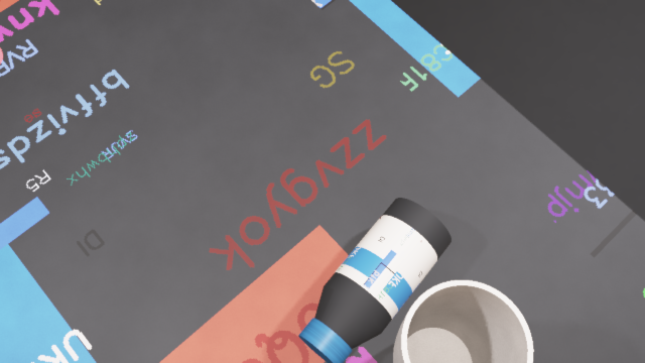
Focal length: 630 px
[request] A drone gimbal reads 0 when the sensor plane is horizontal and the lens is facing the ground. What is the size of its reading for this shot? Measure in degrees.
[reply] 22
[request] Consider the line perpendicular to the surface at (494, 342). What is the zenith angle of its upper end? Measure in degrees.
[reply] 86
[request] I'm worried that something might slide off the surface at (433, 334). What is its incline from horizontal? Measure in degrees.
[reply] 0
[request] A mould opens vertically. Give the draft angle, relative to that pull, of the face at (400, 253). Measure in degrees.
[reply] 81
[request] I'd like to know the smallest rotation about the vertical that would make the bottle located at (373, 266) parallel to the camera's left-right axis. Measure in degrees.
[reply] 51
